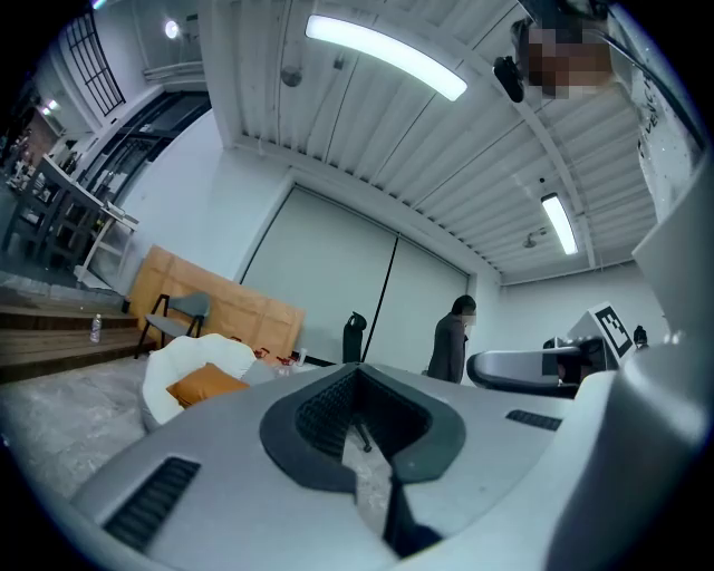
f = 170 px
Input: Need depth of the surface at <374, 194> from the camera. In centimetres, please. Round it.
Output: 219 centimetres
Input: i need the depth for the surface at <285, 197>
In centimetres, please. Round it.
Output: 203 centimetres
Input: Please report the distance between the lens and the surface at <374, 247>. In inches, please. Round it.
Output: 92 inches
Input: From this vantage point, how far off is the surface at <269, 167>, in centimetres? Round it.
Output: 185 centimetres
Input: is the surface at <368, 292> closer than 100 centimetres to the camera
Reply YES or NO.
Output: NO
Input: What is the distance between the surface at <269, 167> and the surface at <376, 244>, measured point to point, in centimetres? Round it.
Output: 184 centimetres
